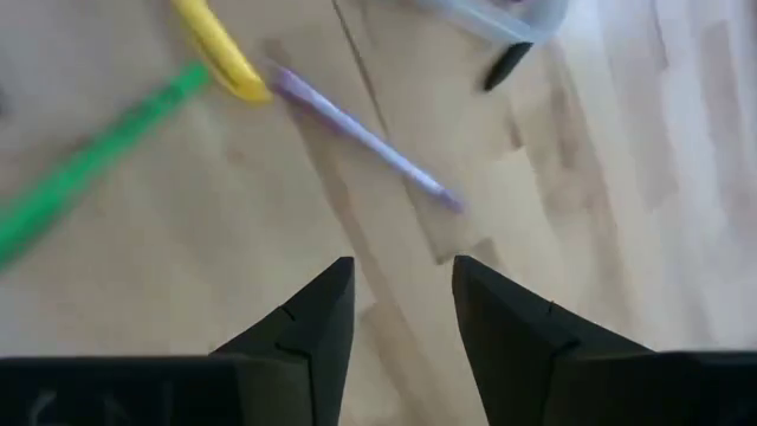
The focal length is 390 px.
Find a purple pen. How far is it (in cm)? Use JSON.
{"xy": [290, 84], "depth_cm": 20.1}
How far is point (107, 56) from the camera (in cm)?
17.2
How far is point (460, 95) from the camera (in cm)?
23.6
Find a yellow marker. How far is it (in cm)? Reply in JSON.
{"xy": [234, 72], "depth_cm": 18.3}
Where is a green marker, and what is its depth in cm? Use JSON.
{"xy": [32, 211], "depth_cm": 16.2}
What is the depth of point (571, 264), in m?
0.28
